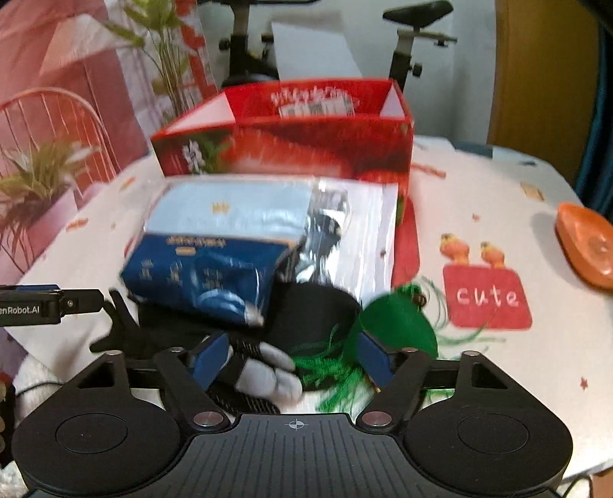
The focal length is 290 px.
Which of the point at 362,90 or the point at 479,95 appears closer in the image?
the point at 362,90

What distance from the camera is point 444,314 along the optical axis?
22.8 cm

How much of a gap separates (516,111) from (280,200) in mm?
681

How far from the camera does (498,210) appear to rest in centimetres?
31.2

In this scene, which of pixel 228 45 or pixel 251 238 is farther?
pixel 228 45

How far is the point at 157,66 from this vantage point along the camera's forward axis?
58.6 cm

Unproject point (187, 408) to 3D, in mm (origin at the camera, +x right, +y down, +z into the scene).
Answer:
(-27, 36, 64)

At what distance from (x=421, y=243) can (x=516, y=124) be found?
57.5 centimetres

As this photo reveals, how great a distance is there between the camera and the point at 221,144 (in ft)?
0.955

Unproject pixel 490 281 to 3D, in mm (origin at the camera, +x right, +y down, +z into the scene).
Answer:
(199, 14, 241)

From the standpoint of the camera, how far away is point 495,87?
1.599 feet

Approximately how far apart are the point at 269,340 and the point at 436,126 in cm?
130.2

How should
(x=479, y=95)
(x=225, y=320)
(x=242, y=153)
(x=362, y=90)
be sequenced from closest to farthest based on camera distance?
(x=225, y=320) → (x=242, y=153) → (x=362, y=90) → (x=479, y=95)

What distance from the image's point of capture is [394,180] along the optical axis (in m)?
0.275

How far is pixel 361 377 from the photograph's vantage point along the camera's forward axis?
0.656 ft

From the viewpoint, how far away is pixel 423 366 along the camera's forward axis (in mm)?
86

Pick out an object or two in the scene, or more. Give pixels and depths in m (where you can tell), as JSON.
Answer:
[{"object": "clear plastic bag", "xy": [352, 233]}, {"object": "table", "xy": [479, 184], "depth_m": 0.358}, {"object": "blue packet", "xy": [206, 271], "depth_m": 0.214}, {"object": "orange dish", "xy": [586, 244]}, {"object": "open red box", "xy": [306, 149], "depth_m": 0.275}]

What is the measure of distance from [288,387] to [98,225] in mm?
449
